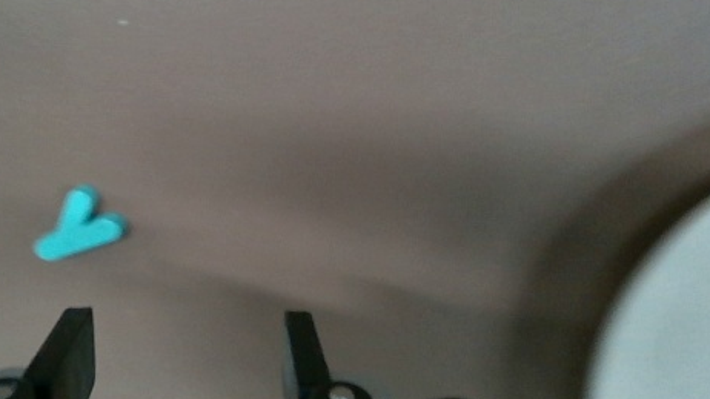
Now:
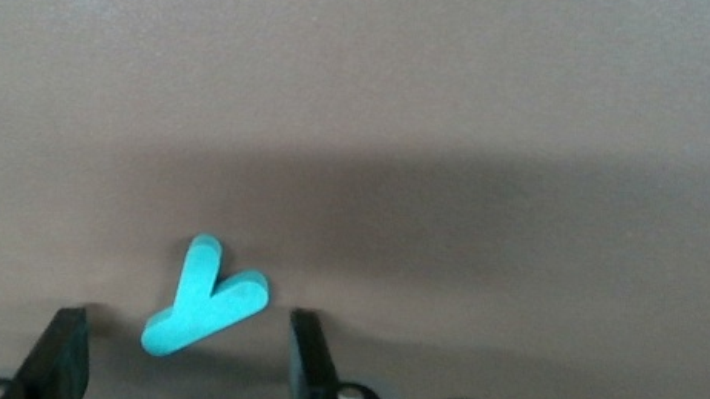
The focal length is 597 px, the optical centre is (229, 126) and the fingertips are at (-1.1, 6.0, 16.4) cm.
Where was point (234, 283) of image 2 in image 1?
[100, 220]
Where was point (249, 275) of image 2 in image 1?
[111, 216]
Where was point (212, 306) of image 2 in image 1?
[84, 233]
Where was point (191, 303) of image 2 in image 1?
[69, 229]
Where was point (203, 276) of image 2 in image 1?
[79, 213]
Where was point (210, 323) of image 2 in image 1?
[82, 243]
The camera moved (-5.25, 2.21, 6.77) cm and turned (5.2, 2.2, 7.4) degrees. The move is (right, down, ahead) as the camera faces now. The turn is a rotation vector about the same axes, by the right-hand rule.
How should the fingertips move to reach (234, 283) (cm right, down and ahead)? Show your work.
Match in image 1: (100, 220)
Lens distortion: small
Corrected for the turn = (100, 220) rotated by (-5.2, -2.2, -7.4) degrees = (90, 295)
Parallax in x = 90 - 234 = -144 px
Pixels from centre = 90 - 229 = -139 px
Depth = (focal length * move right - pixels from centre * move ahead) / parallax = (597 * (-5.25) - (-139) * 6.77) / (-144) = (-3134.25 - (-941.03)) / (-144) = -2193.22 / (-144) = 15.2 cm
Right of the camera = (x - centre x) * depth / focal length = (234 - 229) * 15.2 / 597 = 0.1 cm
Down from the camera = (y - centre y) * depth / focal length = (283 - 126) * 15.2 / 597 = 4.0 cm
From the fingertips = (right, down, depth) - fingertips = (0.1, 4.0, 15.2) - (-1.1, 6.0, 16.4) = (1.2, -2.0, -1.2) cm
Between the fingers? no
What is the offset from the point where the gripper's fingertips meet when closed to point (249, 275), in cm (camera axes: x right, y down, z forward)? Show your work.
Match in image 1: (111, 216)
Lens distortion: small
Corrected for the turn = (111, 216) rotated by (-5.2, -2.2, -7.4) degrees = (101, 290)
Parallax in x = 101 - 249 = -148 px
Pixels from centre = 101 - 229 = -128 px
Depth = (focal length * move right - pixels from centre * move ahead) / parallax = (597 * (-5.25) - (-128) * 6.77) / (-148) = (-3134.25 - (-866.56)) / (-148) = -2267.69 / (-148) = 15.3 cm
Right of the camera = (x - centre x) * depth / focal length = (249 - 229) * 15.3 / 597 = 0.5 cm
Down from the camera = (y - centre y) * depth / focal length = (275 - 126) * 15.3 / 597 = 3.8 cm
From the fingertips = (right, down, depth) - fingertips = (0.5, 3.8, 15.3) - (-1.1, 6.0, 16.4) = (1.6, -2.2, -1.1) cm
Between the fingers? no
